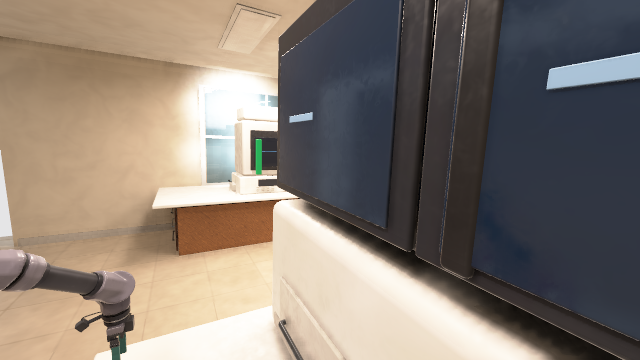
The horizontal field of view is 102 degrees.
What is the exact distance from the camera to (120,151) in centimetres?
437.3

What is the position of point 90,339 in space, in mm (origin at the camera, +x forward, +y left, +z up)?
(2205, 1940, -1348)

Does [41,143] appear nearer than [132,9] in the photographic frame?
No

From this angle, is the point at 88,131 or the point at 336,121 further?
the point at 88,131

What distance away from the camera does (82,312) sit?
2.535 meters

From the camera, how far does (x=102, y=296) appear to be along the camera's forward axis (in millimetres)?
727

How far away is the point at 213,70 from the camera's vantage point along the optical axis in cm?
485.8

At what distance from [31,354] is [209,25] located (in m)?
3.429

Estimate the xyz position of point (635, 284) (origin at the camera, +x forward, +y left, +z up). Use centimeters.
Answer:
(23.2, -28.0, -9.3)

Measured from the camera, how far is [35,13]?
2.851 metres

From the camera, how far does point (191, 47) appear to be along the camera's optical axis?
3.758 m

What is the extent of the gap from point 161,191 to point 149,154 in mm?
798

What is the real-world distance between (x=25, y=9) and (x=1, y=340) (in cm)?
323.1

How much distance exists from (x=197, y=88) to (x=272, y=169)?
2.112 m

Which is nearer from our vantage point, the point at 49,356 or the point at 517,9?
the point at 517,9

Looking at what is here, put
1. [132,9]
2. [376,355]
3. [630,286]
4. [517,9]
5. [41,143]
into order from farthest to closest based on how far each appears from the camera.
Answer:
1. [41,143]
2. [132,9]
3. [376,355]
4. [517,9]
5. [630,286]

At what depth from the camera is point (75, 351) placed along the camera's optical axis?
2079 mm

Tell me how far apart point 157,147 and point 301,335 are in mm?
4775

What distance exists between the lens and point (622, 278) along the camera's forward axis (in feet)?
0.782

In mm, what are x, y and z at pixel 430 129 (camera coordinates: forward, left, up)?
(422, -179, 82)

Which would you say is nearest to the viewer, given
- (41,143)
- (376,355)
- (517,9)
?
(517,9)

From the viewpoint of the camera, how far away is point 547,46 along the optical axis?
0.280 meters

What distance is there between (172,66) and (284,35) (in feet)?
15.006
